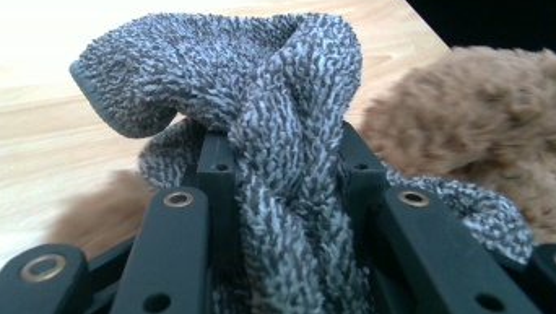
estimated 3D distance, the surface at (347,311) to the surface at (112,111) (m): 0.090
the surface at (226,132) camera distance (m): 0.098
camera proximity the surface at (322,157) vs the surface at (17,95): surface at (322,157)
true distance the surface at (226,132) to the surface at (182,83) (m): 0.018
the surface at (256,57) depth from viewpoint (m): 0.101
the surface at (347,311) camera distance (m): 0.079
the surface at (112,111) distance from lens (m): 0.111
